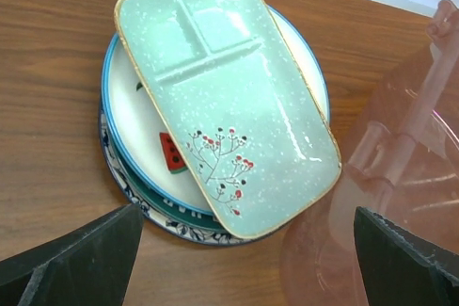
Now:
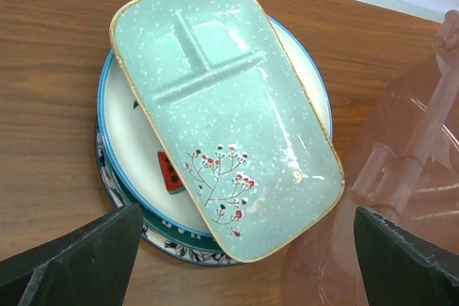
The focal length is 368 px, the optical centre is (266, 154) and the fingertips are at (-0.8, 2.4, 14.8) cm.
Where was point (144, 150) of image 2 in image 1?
[146, 130]
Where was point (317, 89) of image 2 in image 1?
[314, 76]
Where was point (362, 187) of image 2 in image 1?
[358, 162]
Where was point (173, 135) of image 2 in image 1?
[175, 115]
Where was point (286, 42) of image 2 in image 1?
[284, 30]
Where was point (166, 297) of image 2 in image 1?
[166, 276]
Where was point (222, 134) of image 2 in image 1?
[222, 116]
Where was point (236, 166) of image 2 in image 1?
[236, 147]
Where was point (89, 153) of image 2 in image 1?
[93, 135]
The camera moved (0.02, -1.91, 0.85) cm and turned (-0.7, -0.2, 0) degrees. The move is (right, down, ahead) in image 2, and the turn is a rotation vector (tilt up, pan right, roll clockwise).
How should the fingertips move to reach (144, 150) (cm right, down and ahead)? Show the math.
Same point in image 1: (146, 130)
Lens distortion: small
Corrected for the turn = (146, 130) rotated by (0.7, 0.2, 0) degrees = (147, 126)
Disparity in y = 126 − 150 = -24 px
Pixels from centre = 126 − 154 = -28 px
Depth = (focal length × move down − pixels from centre × move ahead) / disparity = (368 × (-1.91) − (-28) × 0.85) / (-24) = (-702.88 − (-23.8)) / (-24) = -679.08 / (-24) = 28.3 cm
Right of the camera = (x − centre x) × depth / focal length = (144 − 266) × 28.3 / 368 = -9.4 cm
Down from the camera = (y − centre y) × depth / focal length = (150 − 154) × 28.3 / 368 = -0.3 cm
From the fingertips = (right, down, depth) − fingertips = (-9.4, -0.3, 28.3) − (-0.8, 2.4, 14.8) = (-8.6, -2.7, 13.5) cm
Between the fingers? no
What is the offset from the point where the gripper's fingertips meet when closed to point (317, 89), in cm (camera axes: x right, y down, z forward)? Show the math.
Same point in image 1: (314, 76)
Lens distortion: small
Corrected for the turn = (314, 76) rotated by (0.7, 0.2, 0) degrees = (315, 71)
Disparity in y = 71 − 89 = -18 px
Pixels from centre = 71 − 154 = -83 px
Depth = (focal length × move down − pixels from centre × move ahead) / disparity = (368 × (-1.91) − (-83) × 0.85) / (-18) = (-702.88 − (-70.55)) / (-18) = -632.33 / (-18) = 35.1 cm
Right of the camera = (x − centre x) × depth / focal length = (317 − 266) × 35.1 / 368 = 4.9 cm
Down from the camera = (y − centre y) × depth / focal length = (89 − 154) × 35.1 / 368 = -6.2 cm
From the fingertips = (right, down, depth) − fingertips = (4.9, -6.2, 35.1) − (-0.8, 2.4, 14.8) = (5.7, -8.6, 20.3) cm
Between the fingers? no
